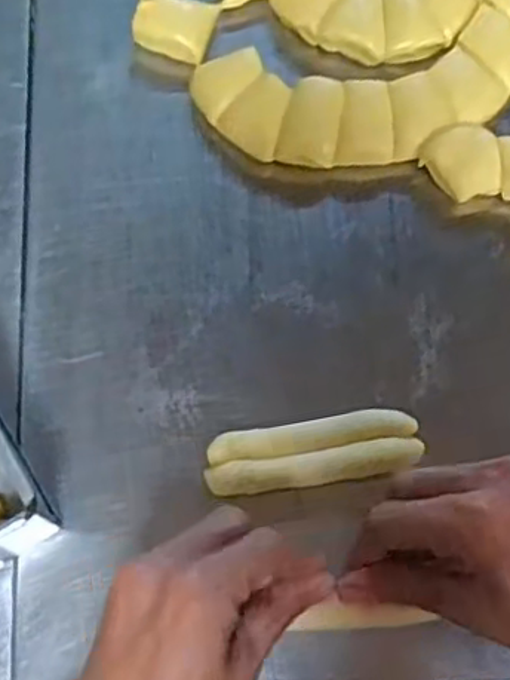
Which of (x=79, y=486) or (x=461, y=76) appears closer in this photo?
(x=79, y=486)

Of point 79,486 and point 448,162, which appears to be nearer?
point 79,486

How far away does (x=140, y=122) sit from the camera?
48.3 centimetres

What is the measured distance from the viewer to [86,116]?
487mm

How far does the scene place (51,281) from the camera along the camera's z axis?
1.488 feet

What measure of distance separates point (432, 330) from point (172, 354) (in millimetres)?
136

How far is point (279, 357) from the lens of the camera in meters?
0.43

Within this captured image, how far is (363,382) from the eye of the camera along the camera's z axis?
0.44 metres

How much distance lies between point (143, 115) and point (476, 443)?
0.26m

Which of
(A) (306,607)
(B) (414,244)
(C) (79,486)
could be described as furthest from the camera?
(B) (414,244)

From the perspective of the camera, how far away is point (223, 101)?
18.79 inches

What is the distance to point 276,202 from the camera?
0.47 m

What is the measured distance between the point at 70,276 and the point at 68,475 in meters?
0.11

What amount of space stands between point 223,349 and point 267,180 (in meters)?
0.10

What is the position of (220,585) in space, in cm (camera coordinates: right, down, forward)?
(-1.3, 9.2, 30.6)

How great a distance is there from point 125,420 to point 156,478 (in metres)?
0.03

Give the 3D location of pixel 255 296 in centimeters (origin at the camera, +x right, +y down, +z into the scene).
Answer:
(0.0, -2.2, 44.5)

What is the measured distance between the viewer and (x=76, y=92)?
49.3 centimetres

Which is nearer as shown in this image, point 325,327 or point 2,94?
point 325,327

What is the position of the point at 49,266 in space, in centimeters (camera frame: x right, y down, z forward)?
(-11.2, -3.9, 45.7)

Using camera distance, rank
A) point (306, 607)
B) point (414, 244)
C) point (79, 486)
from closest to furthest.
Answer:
point (306, 607)
point (79, 486)
point (414, 244)

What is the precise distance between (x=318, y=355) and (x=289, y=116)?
0.14 m

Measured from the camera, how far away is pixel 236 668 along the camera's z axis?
0.32 meters
